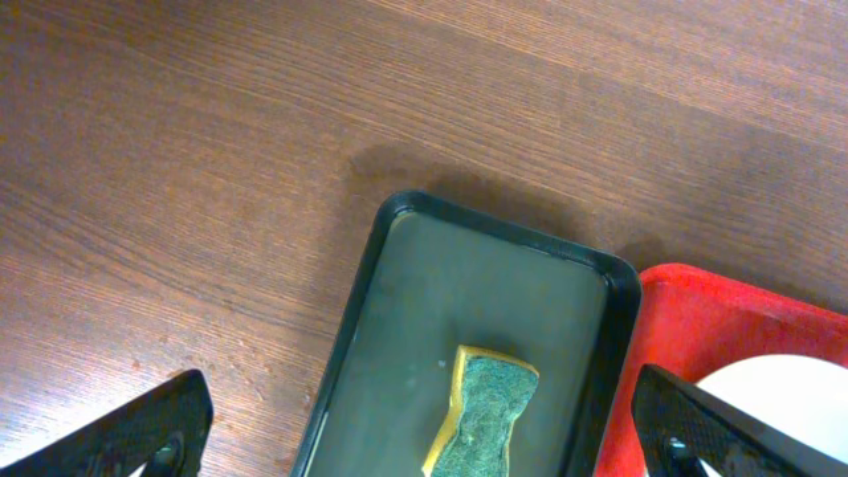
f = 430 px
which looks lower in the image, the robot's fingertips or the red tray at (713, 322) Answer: the robot's fingertips
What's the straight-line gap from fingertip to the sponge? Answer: 213 mm
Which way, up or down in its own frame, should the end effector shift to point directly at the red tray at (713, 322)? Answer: down
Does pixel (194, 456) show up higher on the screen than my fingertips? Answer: no
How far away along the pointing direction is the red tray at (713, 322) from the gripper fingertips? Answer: 198 mm
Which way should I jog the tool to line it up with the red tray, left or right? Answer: right
